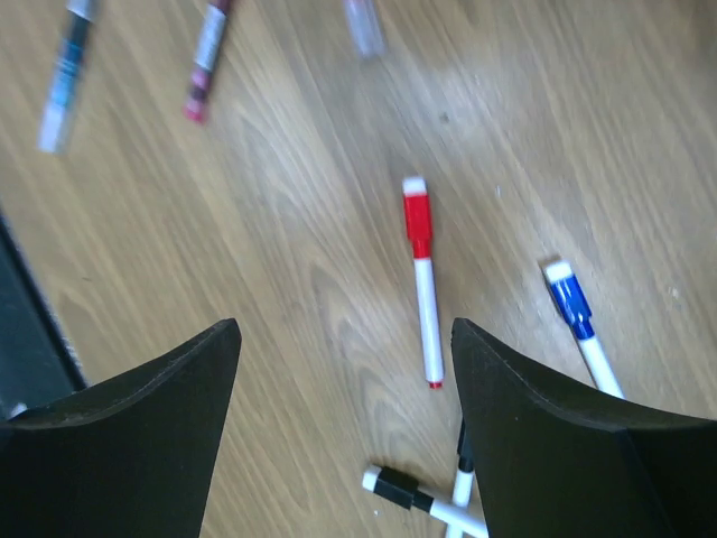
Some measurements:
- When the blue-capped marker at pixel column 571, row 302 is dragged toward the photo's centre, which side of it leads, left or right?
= left
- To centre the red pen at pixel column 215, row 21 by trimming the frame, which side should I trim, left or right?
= right
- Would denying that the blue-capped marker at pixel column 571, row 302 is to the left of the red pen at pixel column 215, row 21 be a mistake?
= no
